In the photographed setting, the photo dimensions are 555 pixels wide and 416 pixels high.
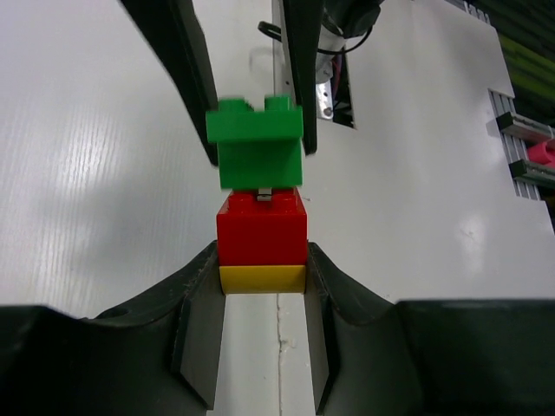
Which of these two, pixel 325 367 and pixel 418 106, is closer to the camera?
pixel 325 367

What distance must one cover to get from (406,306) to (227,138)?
0.286 feet

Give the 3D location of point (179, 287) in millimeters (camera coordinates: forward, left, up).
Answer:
(94, 28, -22)

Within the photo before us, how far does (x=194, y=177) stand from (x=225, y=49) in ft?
0.61

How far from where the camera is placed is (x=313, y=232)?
40.5 centimetres

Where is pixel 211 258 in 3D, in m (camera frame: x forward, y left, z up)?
(0.122, 0.025, -0.018)

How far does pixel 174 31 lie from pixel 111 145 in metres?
0.26

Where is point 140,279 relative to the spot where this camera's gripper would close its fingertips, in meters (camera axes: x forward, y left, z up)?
(0.159, 0.122, -0.046)

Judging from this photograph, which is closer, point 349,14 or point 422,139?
point 349,14

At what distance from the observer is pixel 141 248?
317 mm

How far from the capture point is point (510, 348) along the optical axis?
31 mm

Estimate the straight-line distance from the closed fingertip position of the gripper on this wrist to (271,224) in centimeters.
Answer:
3.4

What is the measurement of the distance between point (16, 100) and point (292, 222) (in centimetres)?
32.6

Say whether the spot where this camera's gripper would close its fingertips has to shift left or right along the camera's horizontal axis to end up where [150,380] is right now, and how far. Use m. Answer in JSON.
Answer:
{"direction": "left", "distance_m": 0.017}

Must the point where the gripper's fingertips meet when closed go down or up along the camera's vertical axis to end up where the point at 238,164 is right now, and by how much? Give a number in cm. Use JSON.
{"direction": "up", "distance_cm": 3.5}

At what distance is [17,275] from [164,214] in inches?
4.94

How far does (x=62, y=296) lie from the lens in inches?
10.93

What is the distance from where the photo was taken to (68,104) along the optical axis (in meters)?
0.33

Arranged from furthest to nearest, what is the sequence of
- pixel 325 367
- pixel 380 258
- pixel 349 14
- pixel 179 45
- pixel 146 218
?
1. pixel 380 258
2. pixel 349 14
3. pixel 146 218
4. pixel 179 45
5. pixel 325 367

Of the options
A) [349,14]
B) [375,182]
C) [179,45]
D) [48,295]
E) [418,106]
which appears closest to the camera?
[179,45]

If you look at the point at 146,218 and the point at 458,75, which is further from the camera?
the point at 458,75

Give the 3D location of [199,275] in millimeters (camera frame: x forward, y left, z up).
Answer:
(103, 25, -20)

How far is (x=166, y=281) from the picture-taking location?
0.326 ft

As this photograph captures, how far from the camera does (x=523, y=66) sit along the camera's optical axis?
110.61 inches

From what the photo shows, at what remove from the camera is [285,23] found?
11.2 cm

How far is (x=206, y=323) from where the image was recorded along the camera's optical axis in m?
0.10

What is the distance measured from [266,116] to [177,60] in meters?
0.04
